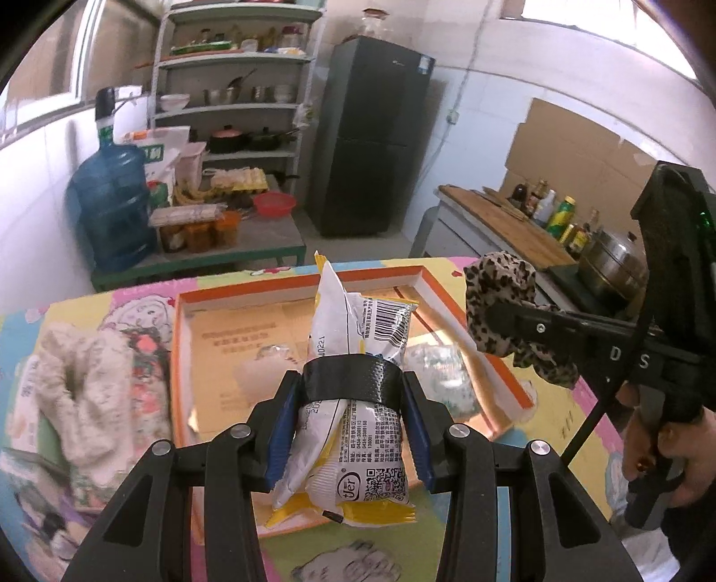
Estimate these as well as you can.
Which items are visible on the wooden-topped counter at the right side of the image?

Bottles and a metal pot

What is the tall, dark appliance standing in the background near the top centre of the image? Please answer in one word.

Refrigerator

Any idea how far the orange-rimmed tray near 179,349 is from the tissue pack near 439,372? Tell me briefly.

It comes to 0.8 feet.

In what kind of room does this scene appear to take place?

The scene appears to take place in a domestic kitchen.

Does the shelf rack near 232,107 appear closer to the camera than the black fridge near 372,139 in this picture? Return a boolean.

True

